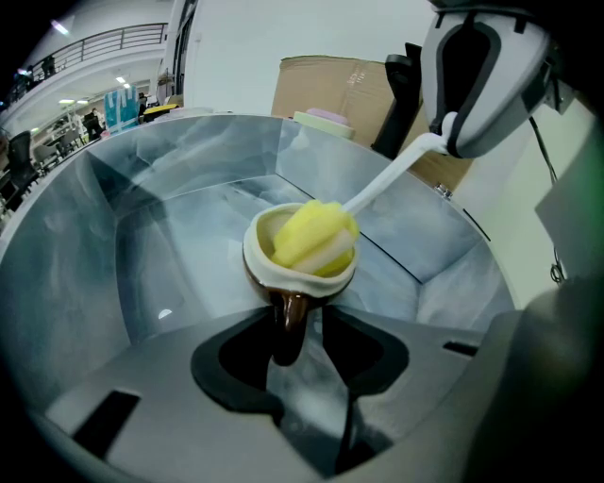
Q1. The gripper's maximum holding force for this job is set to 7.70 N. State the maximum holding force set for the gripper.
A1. The maximum holding force is set to 7.70 N.

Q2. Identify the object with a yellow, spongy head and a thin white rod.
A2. It is a sponge brush used for cleaning.

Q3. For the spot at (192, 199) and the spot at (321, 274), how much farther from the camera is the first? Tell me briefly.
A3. Depth-wise, the spot at (192, 199) exceeds the spot at (321, 274) by 3.9 in.

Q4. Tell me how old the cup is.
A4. Can't tell its age from the photo.

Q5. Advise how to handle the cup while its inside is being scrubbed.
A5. Hold it firmly by the handle and keep it steady without squeezing too hard.

